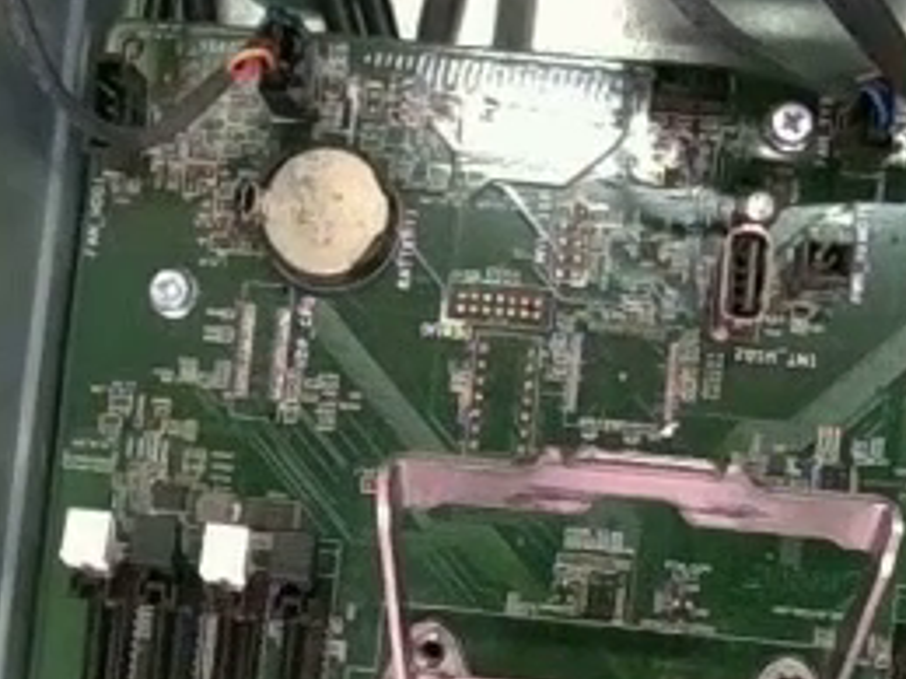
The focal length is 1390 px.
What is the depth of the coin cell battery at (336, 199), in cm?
21.4
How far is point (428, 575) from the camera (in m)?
0.220
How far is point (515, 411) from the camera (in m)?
0.221
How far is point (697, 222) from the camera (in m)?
0.221
